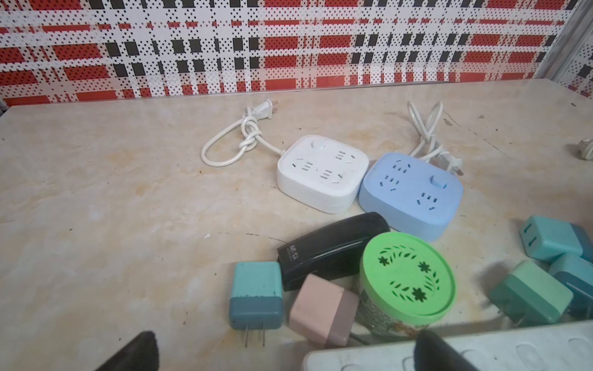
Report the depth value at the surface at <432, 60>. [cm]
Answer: I'd say 64.3 centimeters.
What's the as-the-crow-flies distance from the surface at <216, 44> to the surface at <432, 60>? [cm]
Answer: Looks like 49.1 centimeters.
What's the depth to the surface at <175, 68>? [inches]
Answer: It's about 20.1 inches away.
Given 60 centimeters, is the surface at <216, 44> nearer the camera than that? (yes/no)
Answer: Yes
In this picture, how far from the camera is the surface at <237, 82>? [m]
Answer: That's 0.561 meters.
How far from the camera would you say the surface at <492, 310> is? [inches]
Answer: 9.3 inches or so.
